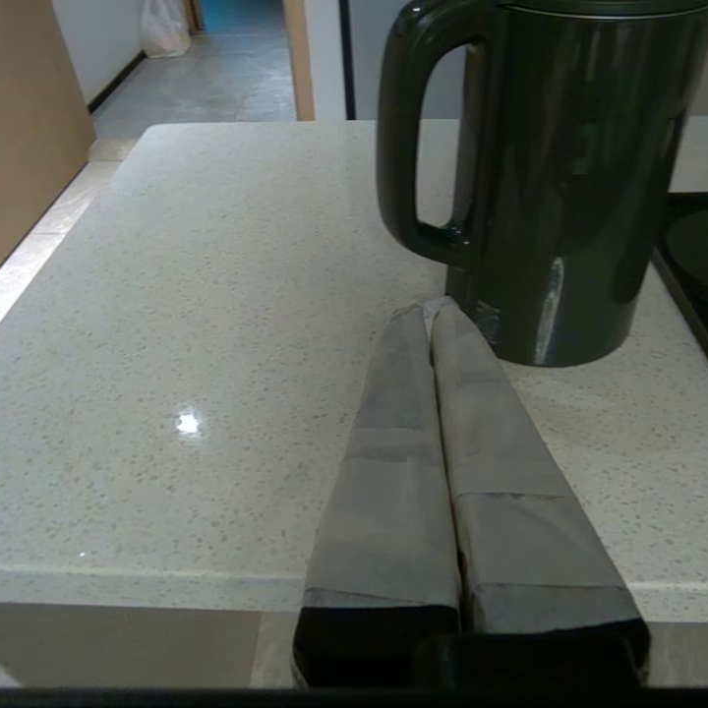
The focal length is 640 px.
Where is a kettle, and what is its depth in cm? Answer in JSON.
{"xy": [584, 67], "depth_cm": 31.9}
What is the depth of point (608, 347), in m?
0.445
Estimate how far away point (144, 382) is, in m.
0.448
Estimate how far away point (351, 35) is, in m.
1.607
